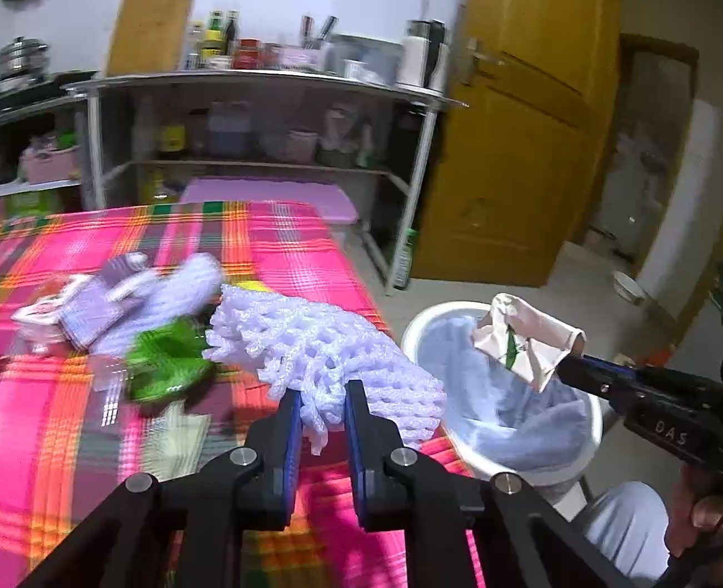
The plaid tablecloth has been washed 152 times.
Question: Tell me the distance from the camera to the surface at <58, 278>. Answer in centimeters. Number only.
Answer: 21.3

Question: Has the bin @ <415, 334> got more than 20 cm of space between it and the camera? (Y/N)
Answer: Y

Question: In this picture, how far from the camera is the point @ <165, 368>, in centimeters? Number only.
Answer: 17.3

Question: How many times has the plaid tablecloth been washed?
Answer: The plaid tablecloth has been washed 152 times.

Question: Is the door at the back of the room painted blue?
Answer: No, the door is a yellowish-brown colour.

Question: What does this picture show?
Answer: A black gripper holds white foam netting over a table with a bright plaid cloth and scattered litter, while another gripper holds a crumpled wrapper over a lined bin, with shelves and a door behind.

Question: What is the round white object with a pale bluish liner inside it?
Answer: A waste bin

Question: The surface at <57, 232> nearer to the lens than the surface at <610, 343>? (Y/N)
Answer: Y

